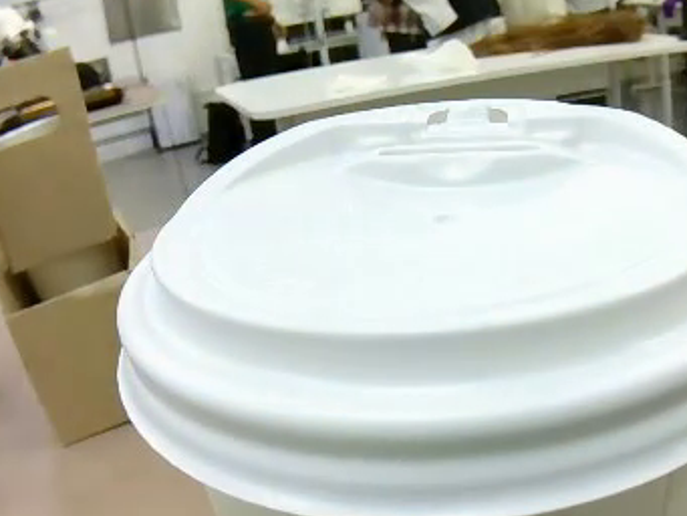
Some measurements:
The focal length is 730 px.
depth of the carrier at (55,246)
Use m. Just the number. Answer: 0.486
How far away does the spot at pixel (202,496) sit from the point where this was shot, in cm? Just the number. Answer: 35.6
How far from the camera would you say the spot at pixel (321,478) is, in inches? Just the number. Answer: 2.7
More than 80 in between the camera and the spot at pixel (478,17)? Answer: yes
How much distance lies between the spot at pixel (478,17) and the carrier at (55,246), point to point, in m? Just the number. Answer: 2.749
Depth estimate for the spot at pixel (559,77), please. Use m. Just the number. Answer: 1.680
